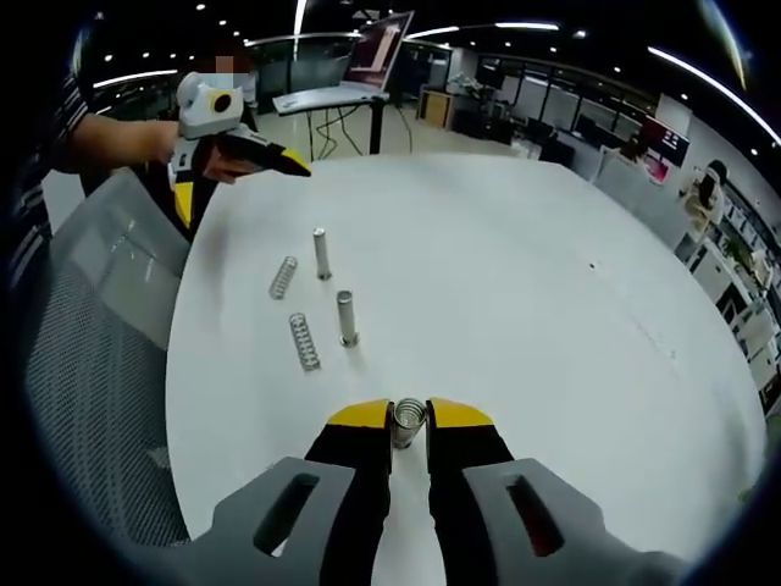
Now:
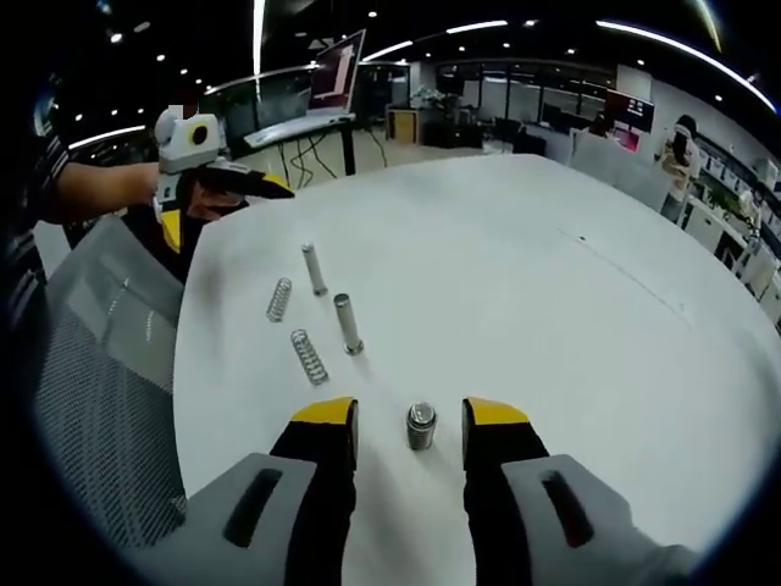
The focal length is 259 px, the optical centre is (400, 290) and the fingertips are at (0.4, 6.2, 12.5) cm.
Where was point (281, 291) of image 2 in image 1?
[286, 269]
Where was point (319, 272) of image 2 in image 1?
[325, 258]
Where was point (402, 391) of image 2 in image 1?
[390, 389]
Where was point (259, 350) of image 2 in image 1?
[256, 328]
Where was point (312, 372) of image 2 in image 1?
[305, 358]
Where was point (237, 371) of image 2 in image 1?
[233, 345]
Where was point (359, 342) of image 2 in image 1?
[355, 335]
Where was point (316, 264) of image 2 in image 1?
[324, 250]
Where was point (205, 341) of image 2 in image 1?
[205, 308]
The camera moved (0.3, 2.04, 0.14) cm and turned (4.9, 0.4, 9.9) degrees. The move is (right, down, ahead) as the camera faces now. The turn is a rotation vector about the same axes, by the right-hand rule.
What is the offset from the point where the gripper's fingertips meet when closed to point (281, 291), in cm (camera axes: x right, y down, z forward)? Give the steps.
Same point in image 1: (286, 269)
Lens distortion: small
Corrected for the turn = (286, 269) rotated by (-4.9, -0.4, -9.9) degrees = (284, 311)
Parallax in y = 311 - 291 = 20 px
Pixels from centre = 311 - 290 = 21 px
Depth = (focal length * move down - pixels from centre * move ahead) / parallax = (259 * 2.04 - 21 * 0.14) / 20 = (528.36 - 2.94) / 20 = 525.42 / 20 = 26.3 cm
Right of the camera ≈ -13.0 cm
Down from the camera ≈ 0.1 cm
From the fingertips = (right, down, depth) - fingertips = (-13.0, 0.1, 26.3) - (0.4, 6.2, 12.5) = (-13.4, -6.1, 13.8) cm
Between the fingers? no
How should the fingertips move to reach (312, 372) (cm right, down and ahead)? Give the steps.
Same point in image 1: (305, 358)
Lens distortion: small
Corrected for the turn = (305, 358) rotated by (-4.9, -0.4, -9.9) degrees = (316, 399)
Parallax in y = 399 - 372 = 27 px
Pixels from centre = 399 - 290 = 109 px
Depth = (focal length * move down - pixels from centre * move ahead) / parallax = (259 * 2.04 - 109 * 0.14) / 27 = (528.36 - 15.26) / 27 = 513.1 / 27 = 19.0 cm
Right of the camera ≈ -7.0 cm
Down from the camera ≈ 6.5 cm
From the fingertips = (right, down, depth) - fingertips = (-7.0, 6.5, 19.0) - (0.4, 6.2, 12.5) = (-7.4, 0.3, 6.5) cm
Between the fingers? no
